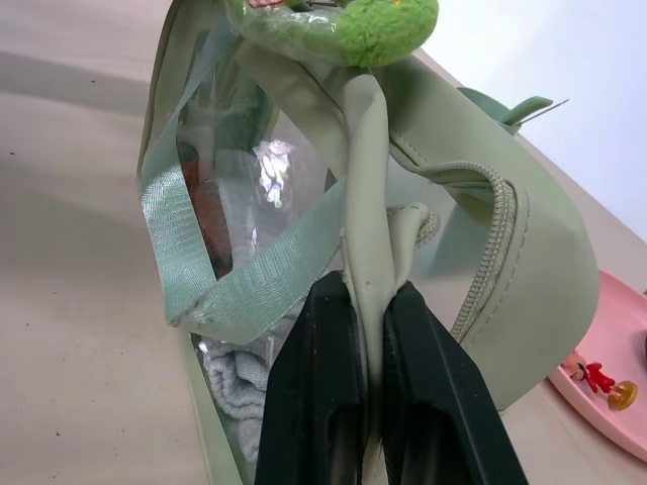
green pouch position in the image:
<505, 274>
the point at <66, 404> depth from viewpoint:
17.3 centimeters
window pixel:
not in this picture
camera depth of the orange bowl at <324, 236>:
not found
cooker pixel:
can't see any cooker
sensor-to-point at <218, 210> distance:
20.0 centimeters
